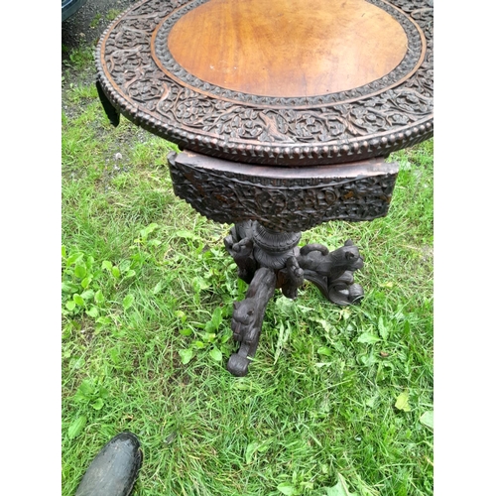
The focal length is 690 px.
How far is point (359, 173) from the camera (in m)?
1.28
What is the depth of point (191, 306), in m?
2.04
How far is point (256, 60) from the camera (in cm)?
137.8
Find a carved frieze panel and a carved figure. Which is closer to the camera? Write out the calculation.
Carved frieze panel: at (284, 191), depth ≈ 129.2 cm
Carved figure: at (250, 319), depth ≈ 176.5 cm
Compare the depths: 129.2 < 176.5
Closer to the camera: carved frieze panel
